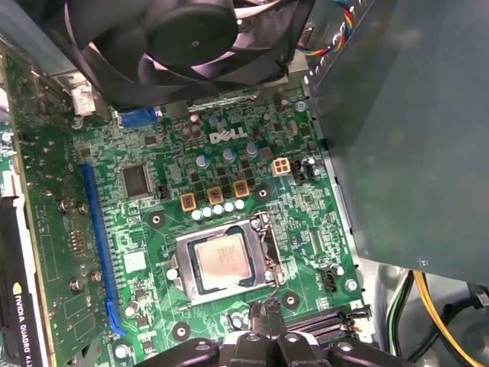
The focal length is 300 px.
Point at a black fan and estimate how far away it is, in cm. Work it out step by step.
Pixel: (153, 47)
Edge pixels: (67, 53), (293, 53)
Apparent span = 293 - 67 = 226 px
Real span: about 9.8 cm
Depth = focal length * real span / apparent span = 300 * 9.8 / 226 = 13.0 cm
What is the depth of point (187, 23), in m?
0.110
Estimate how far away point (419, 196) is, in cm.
14.0
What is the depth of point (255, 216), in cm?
20.9
